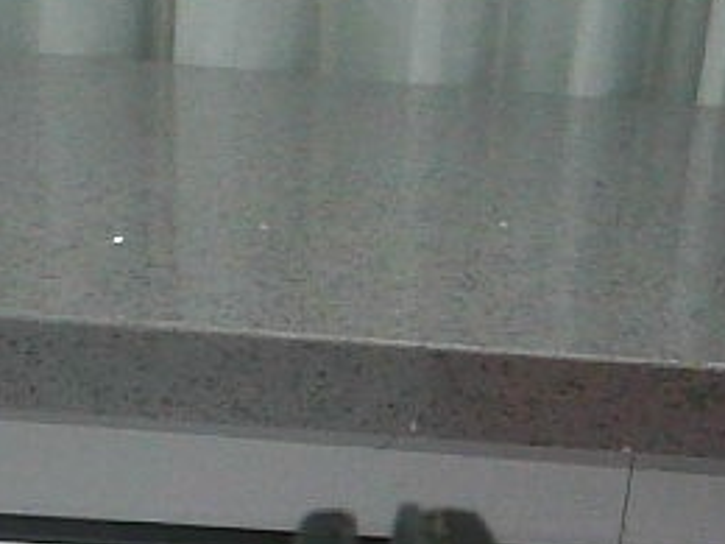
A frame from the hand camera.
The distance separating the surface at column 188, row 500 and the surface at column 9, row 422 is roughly 7.7 cm.
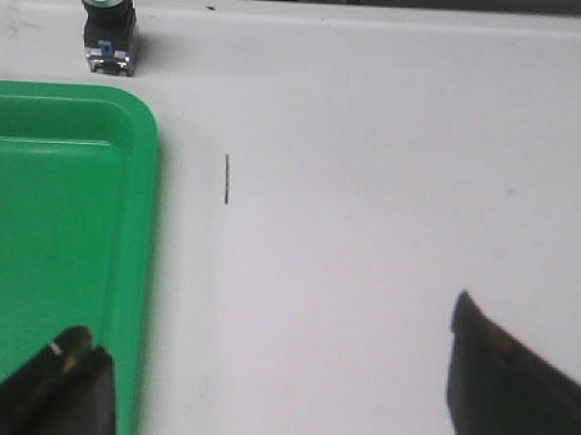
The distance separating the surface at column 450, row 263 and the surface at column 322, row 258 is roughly 7.8 cm.
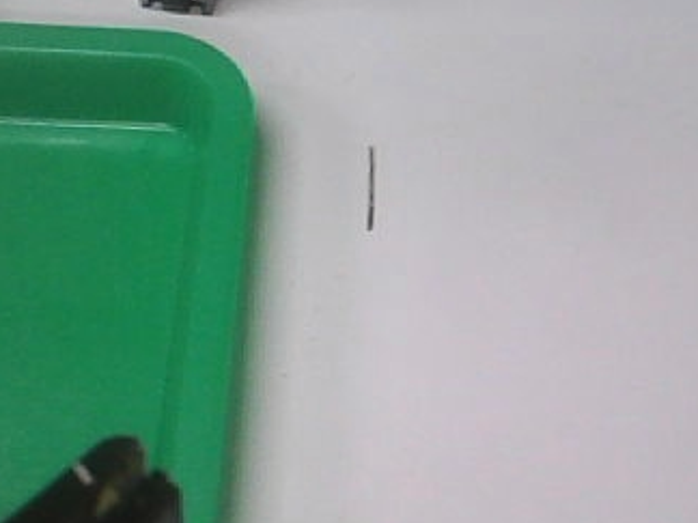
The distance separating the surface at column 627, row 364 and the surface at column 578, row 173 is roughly 8.1 cm.
